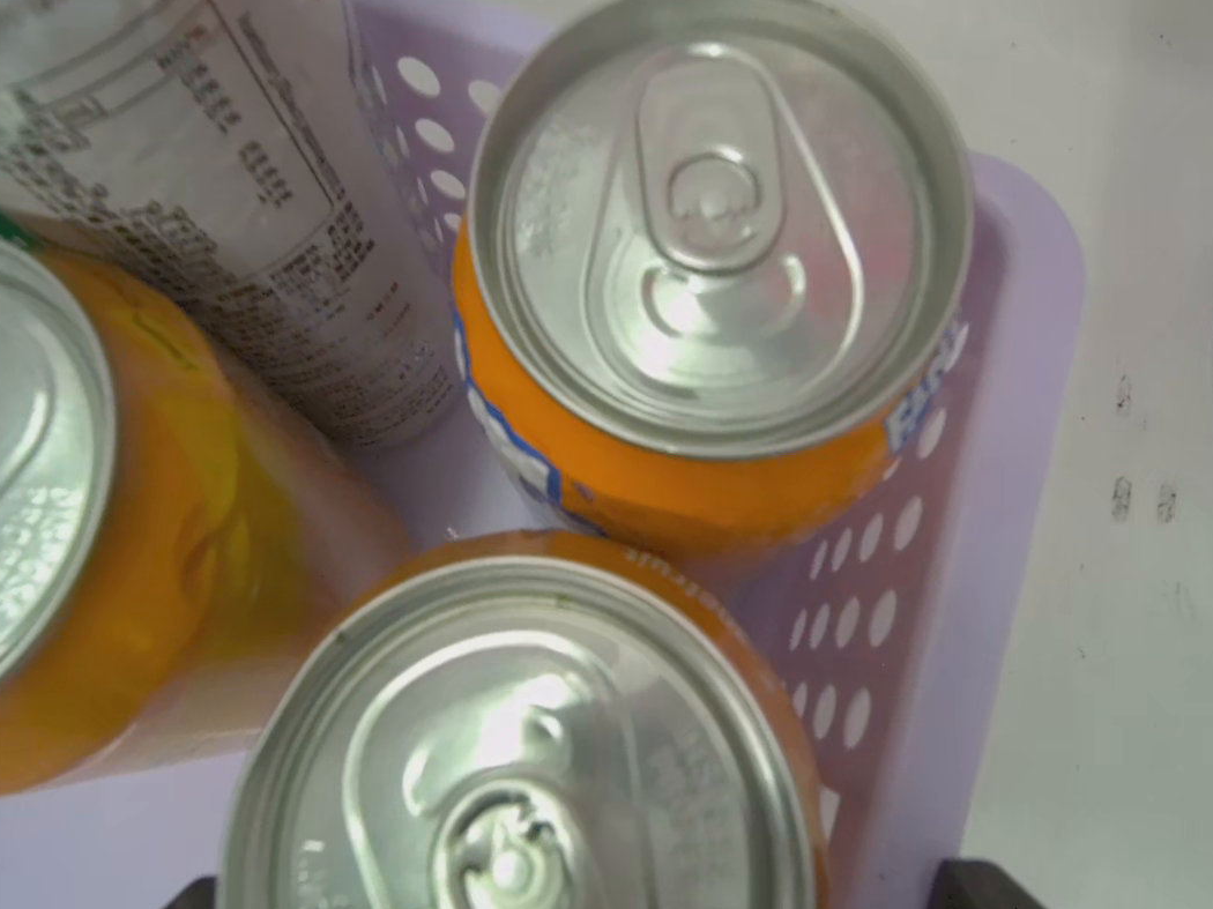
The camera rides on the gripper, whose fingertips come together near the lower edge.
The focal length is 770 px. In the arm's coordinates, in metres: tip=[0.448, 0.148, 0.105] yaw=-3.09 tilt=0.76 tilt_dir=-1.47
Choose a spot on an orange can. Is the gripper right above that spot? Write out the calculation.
Orange can: pixel (525, 812)
Going straight down, the gripper lands at: (577, 902)
Gap right in the picture ~ -0.004 m
Gap up in the picture ~ 0.012 m
Picture right, in the arm's axes = (cos(yaw), sin(yaw)) = (cos(-3.09), sin(-3.09)) = (-0.999, -0.052)
Picture up, in the arm's axes = (-sin(yaw), cos(yaw)) = (0.052, -0.999)
Move = gap right * picture right + gap up * picture up = -0.004 * (-0.999, -0.052) + 0.012 * (0.052, -0.999) = (0.005, -0.012) m
Goal = tip + move = (0.448, 0.148) + (0.005, -0.012) = (0.453, 0.136) m
Length of the move = sqrt(0.005**2 + (-0.012)**2) = 0.013 m
Lined up (within 0.02 m)? 0.013 < 0.02, so yes
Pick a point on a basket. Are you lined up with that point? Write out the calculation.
Basket: pixel (1016, 304)
Going straight down, the gripper lands at: (577, 902)
Gap right in the picture ~ 0.070 m
Gap up in the picture ~ 0.079 m
Picture right, in the arm's axes = (cos(yaw), sin(yaw)) = (cos(-3.09), sin(-3.09)) = (-0.999, -0.052)
Picture up, in the arm's axes = (-sin(yaw), cos(yaw)) = (0.052, -0.999)
Move = gap right * picture right + gap up * picture up = 0.070 * (-0.999, -0.052) + 0.079 * (0.052, -0.999) = (-0.066, -0.083) m
Goal = tip + move = (0.448, 0.148) + (-0.066, -0.083) = (0.382, 0.065) m
Length of the move = sqrt((-0.066)**2 + (-0.083)**2) = 0.106 m
Lined up (within 0.02 m)? 0.106 >= 0.02, so no
